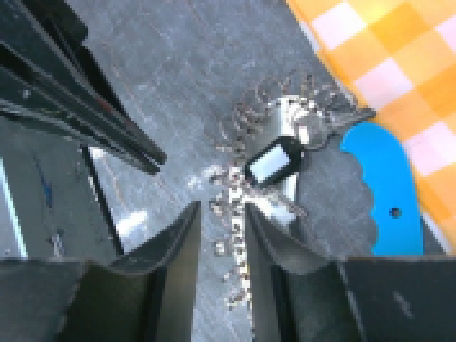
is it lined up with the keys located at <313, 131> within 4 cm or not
Nope.

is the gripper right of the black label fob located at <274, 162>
Nope.

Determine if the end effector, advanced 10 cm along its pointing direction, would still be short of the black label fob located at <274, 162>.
Nope.

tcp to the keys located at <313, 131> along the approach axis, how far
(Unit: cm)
6.5 cm.

